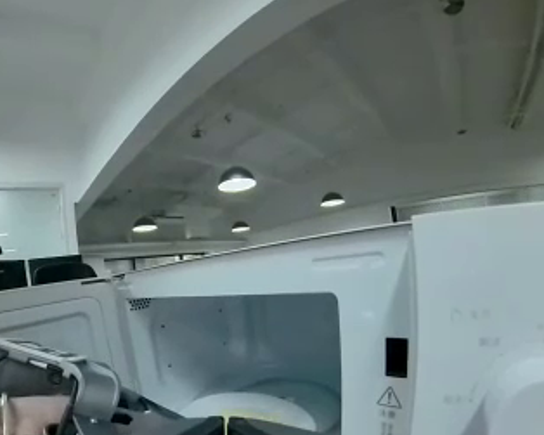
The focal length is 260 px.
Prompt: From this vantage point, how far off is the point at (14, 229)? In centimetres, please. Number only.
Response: 220.7

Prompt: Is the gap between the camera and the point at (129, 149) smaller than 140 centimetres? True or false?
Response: False

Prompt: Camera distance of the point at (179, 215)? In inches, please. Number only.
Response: 223.7

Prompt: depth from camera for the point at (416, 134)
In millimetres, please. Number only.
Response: 4758

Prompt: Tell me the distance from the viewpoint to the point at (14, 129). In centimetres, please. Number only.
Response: 237.1

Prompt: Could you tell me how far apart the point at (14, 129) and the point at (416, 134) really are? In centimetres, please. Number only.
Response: 609.2

